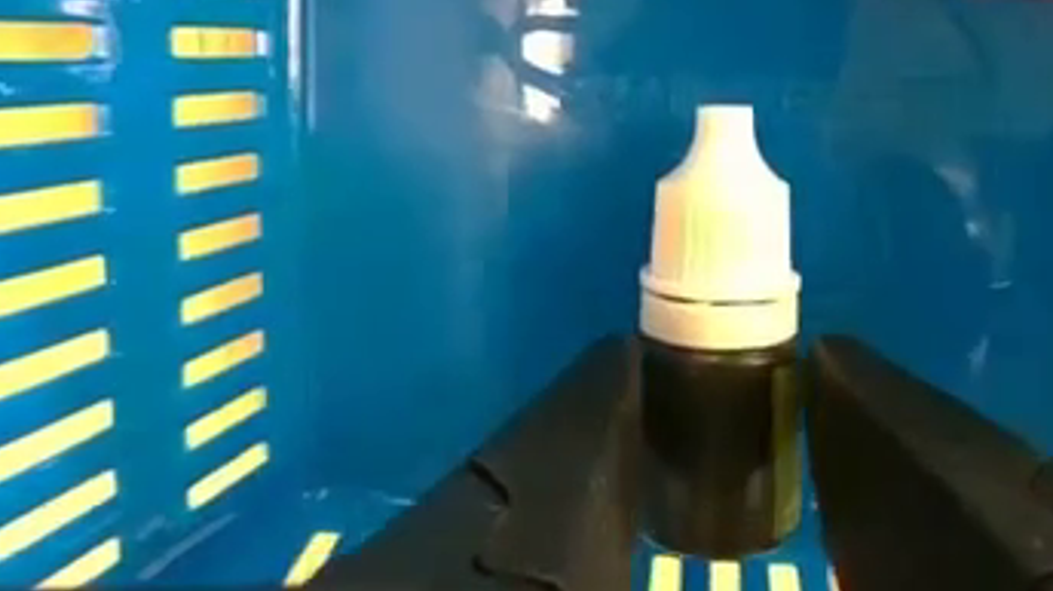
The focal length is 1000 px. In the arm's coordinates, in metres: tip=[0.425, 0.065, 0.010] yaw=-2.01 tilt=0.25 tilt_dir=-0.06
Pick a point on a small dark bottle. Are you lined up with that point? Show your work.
Small dark bottle: at (720, 424)
Going straight down, the gripper lands at: (746, 391)
Error right in the picture ≈ -0.003 m
Error up in the picture ≈ -0.003 m
Picture right, in the arm's axes = (cos(yaw), sin(yaw)) = (cos(-2.01), sin(-2.01)) = (-0.425, -0.905)
Picture up, in the arm's axes = (-sin(yaw), cos(yaw)) = (0.905, -0.425)
Move = error right × picture right + error up × picture up = -0.003 × (-0.425, -0.905) + (-0.003) × (0.905, -0.425) = (-0.001, 0.004) m
Target = tip + move = (0.425, 0.065) + (-0.001, 0.004) = (0.424, 0.069) m
Length of the move = √((-0.001)² + 0.004²) = 0.004 m
Lined up (within 0.02 m)? 0.004 < 0.02, so yes
